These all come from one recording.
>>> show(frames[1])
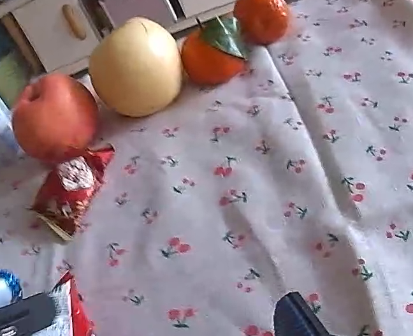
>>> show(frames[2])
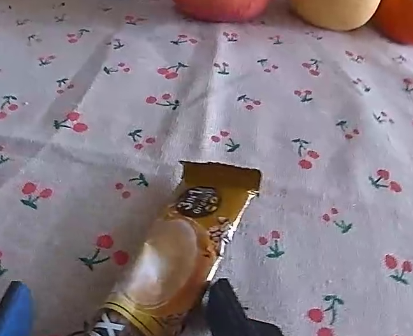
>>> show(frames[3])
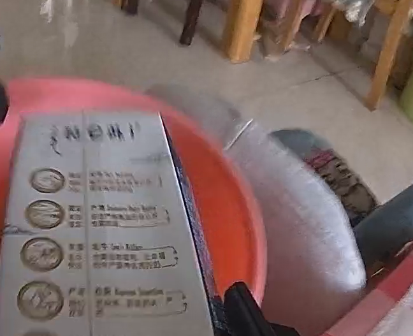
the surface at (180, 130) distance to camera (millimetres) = 215
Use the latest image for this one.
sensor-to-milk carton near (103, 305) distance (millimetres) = 87
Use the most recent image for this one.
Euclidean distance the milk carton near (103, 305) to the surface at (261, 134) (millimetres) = 211
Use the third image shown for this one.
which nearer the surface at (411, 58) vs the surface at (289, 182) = surface at (289, 182)
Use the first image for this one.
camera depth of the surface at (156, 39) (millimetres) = 294
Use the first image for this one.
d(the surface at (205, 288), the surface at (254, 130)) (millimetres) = 120
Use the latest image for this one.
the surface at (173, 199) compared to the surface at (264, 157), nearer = surface at (173, 199)
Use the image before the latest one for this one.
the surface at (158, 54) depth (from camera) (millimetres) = 222
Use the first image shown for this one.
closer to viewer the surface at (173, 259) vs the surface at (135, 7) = surface at (173, 259)
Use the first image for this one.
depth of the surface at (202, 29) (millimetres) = 312
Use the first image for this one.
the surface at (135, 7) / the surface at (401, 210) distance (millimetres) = 1192
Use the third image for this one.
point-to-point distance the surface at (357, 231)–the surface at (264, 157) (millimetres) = 137
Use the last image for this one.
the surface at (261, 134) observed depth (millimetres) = 280
